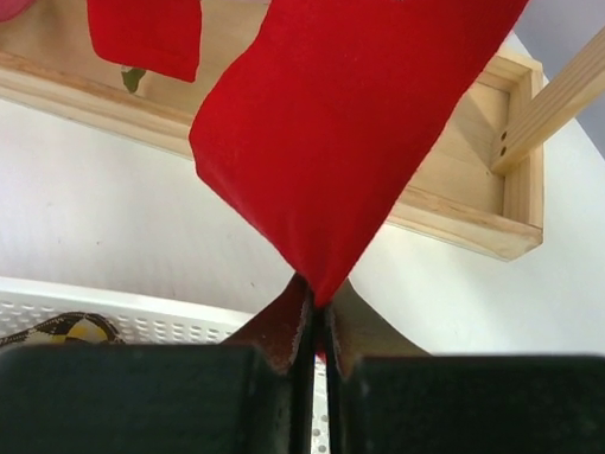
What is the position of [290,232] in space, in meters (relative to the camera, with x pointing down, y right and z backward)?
(0.001, -0.003, -0.116)

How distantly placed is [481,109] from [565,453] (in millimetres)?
554

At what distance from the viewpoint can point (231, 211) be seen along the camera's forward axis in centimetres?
42.3

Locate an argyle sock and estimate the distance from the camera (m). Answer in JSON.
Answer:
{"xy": [52, 330], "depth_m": 0.298}

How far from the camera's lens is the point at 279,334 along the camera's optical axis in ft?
0.284

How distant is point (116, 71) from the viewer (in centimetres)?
44.8

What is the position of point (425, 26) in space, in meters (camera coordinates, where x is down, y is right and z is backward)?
(-0.038, 0.023, -0.085)

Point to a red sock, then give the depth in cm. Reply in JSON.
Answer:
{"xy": [351, 98], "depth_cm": 10.0}

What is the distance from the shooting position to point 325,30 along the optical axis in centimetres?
10.4

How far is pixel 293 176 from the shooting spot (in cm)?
11.5

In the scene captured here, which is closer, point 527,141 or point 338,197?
point 338,197

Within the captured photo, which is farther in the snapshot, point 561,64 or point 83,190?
point 561,64

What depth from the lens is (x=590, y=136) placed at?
607 millimetres

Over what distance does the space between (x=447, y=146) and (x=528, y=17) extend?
307mm

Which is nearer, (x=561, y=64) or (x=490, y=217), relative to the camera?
(x=490, y=217)

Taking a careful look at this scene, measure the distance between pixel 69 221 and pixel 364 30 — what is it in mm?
362

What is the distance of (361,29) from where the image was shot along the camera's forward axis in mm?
96

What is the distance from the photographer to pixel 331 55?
10.3 cm
